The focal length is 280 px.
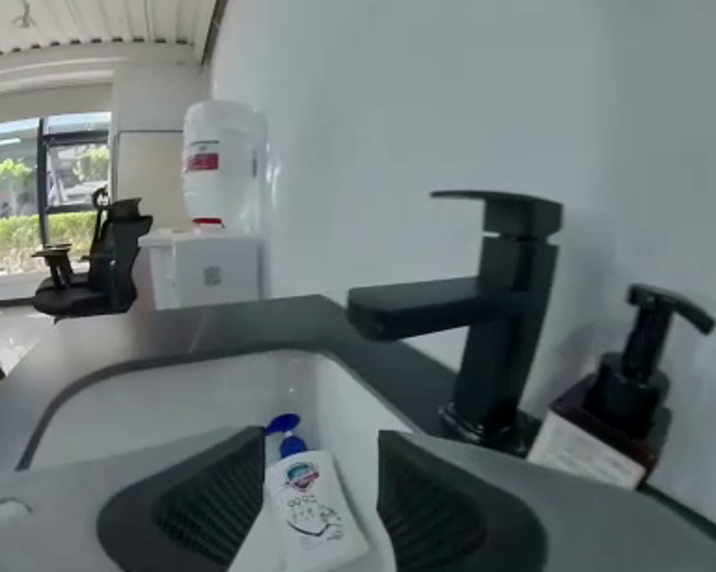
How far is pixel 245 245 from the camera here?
878mm

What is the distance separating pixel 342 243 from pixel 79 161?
12.405 feet

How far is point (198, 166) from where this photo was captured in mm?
784

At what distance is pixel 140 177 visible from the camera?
7.255 feet

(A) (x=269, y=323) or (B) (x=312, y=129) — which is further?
(B) (x=312, y=129)

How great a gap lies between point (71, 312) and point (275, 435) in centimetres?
169.5

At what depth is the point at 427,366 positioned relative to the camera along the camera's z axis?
31.3 cm

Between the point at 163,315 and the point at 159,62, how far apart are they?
11.895 ft

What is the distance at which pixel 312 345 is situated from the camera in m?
0.352

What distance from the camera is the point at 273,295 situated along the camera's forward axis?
2.765 feet

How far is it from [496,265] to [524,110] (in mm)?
157

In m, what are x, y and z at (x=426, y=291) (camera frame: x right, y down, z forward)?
(0.038, 0.003, 0.155)

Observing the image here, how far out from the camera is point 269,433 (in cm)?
30.7

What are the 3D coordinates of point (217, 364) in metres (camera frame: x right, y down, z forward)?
(-0.165, 0.094, 0.300)

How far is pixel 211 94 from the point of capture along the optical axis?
2163 mm

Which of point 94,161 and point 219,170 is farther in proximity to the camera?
point 94,161

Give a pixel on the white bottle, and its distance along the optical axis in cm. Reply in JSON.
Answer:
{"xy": [310, 505], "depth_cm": 22.2}

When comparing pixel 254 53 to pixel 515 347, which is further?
pixel 254 53
